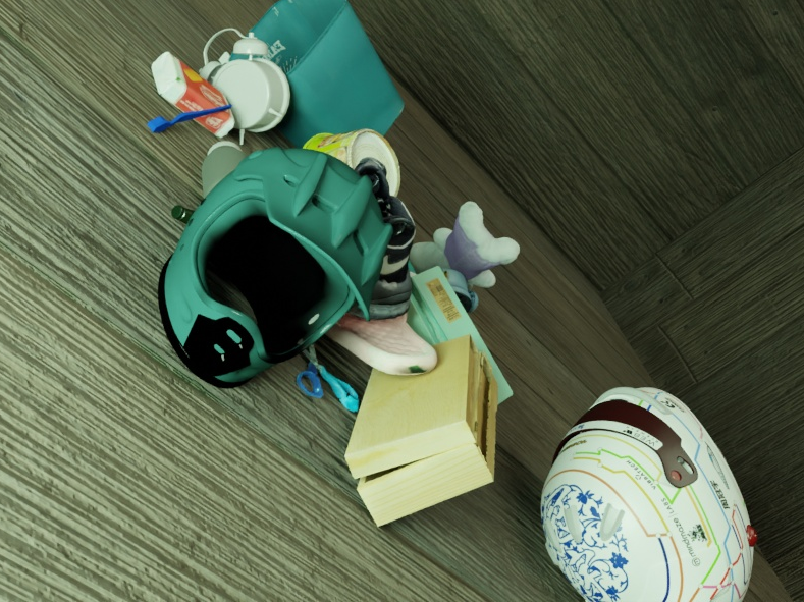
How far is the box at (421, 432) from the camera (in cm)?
97.1
